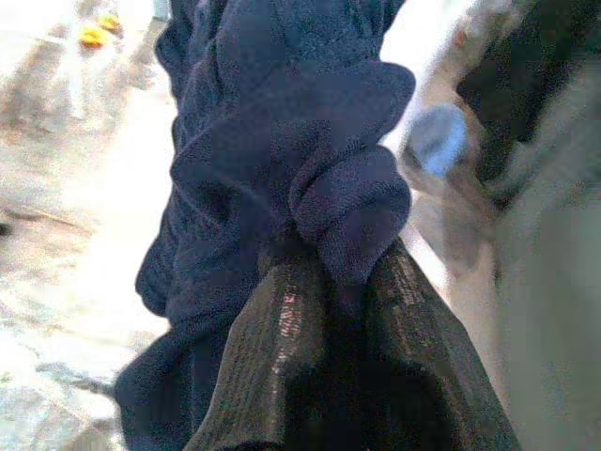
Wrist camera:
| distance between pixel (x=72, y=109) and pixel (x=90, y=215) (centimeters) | 35.7 |
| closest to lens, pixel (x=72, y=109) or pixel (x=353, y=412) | pixel (x=353, y=412) |
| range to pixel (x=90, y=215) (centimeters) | 87.3 |
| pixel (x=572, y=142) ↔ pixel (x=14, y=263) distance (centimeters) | 118.8 |
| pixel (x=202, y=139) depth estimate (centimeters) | 11.1 |
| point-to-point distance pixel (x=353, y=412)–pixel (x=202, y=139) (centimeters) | 8.2 |
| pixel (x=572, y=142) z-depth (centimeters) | 79.4 |
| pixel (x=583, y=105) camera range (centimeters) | 79.5 |
